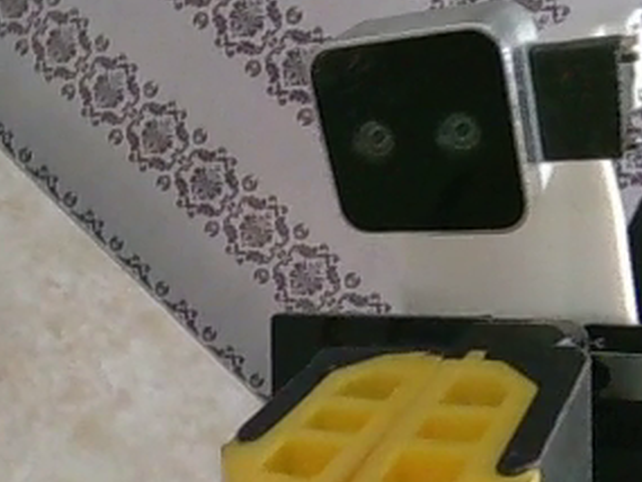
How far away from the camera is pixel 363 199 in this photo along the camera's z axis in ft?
0.617

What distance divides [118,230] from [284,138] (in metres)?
0.185

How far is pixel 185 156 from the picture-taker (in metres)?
0.767

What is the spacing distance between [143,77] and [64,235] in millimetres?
157

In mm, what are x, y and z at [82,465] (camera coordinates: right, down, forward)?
(-148, 139, 544)

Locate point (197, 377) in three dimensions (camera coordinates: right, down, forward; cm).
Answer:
(-9.6, 10.5, 68.5)

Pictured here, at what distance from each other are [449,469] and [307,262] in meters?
0.626

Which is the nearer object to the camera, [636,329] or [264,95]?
[636,329]

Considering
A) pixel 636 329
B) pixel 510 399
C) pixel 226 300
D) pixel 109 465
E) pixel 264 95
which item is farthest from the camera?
pixel 226 300

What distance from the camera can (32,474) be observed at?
20.24 inches

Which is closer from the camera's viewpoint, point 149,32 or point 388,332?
point 388,332

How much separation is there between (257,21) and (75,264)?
0.799 ft

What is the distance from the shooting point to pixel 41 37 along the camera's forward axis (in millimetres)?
781

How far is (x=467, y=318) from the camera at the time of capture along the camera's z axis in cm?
18.2

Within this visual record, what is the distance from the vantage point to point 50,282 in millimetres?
650

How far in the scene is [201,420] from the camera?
65.0 cm

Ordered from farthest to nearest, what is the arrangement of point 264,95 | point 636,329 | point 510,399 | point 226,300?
1. point 226,300
2. point 264,95
3. point 636,329
4. point 510,399

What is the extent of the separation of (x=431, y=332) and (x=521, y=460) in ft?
0.185

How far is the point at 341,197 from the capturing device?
19.0 cm

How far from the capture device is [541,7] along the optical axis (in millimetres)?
653

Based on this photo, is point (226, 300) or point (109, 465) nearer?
point (109, 465)

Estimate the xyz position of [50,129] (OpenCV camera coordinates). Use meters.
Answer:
(-0.247, -0.102, 0.801)

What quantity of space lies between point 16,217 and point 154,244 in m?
0.146
